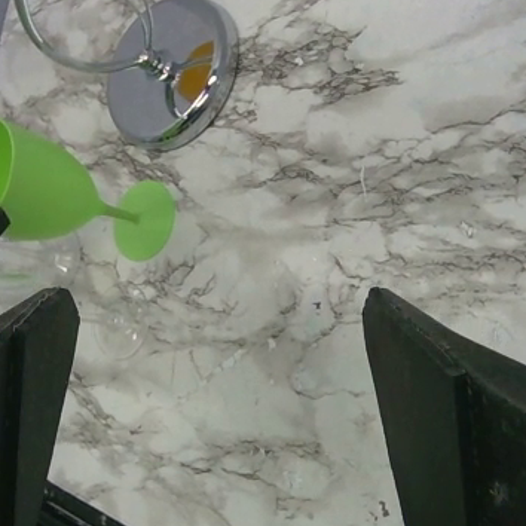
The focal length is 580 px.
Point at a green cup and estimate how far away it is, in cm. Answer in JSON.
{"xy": [58, 205], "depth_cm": 41.4}
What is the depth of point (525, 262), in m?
0.34
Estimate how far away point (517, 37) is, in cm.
37.0
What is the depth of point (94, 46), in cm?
62.4
